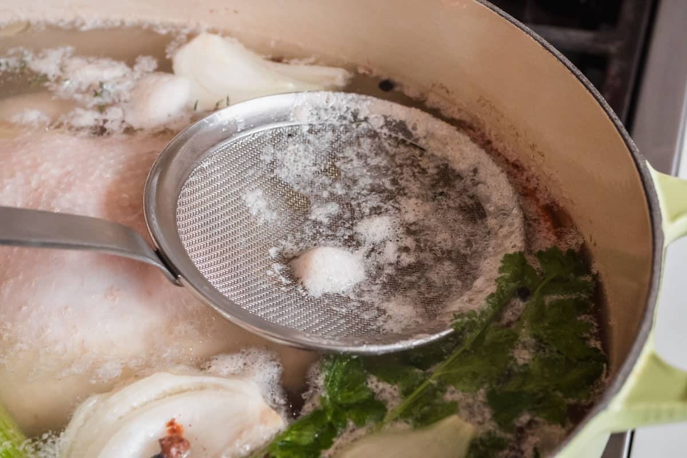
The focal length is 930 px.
How much farther than point (549, 97) is the halved onion located at (244, 73) from the camera? (in inches) Use a full sentence.

From the viewpoint, the halved onion located at (244, 73) is farther than point (549, 97) by approximately 1.7 inches.

Need to know if the herb stem located at (445, 363) is further from the camera than point (565, 11).

Nope

Distance from camera to point (279, 383): does it exceed 20 inches?

Nope

